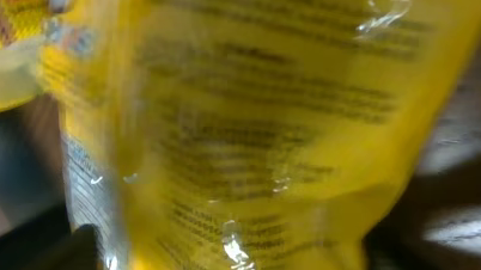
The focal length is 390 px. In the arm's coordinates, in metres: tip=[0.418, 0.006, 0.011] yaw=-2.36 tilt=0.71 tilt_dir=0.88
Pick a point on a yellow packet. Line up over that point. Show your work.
Yellow packet: pixel (294, 35)
Where the gripper would land: (223, 253)
Error right in the picture ≈ 0.015 m
Error up in the picture ≈ 0.058 m
Picture right, in the arm's axes = (cos(yaw), sin(yaw)) = (cos(-2.36), sin(-2.36)) = (-0.710, -0.704)
Picture up, in the arm's axes = (-sin(yaw), cos(yaw)) = (0.704, -0.710)
Move = error right × picture right + error up × picture up = 0.015 × (-0.710, -0.704) + 0.058 × (0.704, -0.710) = (0.030, -0.052) m
New position = tip + move = (0.418, 0.006) + (0.030, -0.052) = (0.448, -0.046) m
Length of the move = √(0.030² + (-0.052)²) = 0.060 m
Lined up already (within 0.02 m)? 0.060 ≥ 0.02, so no
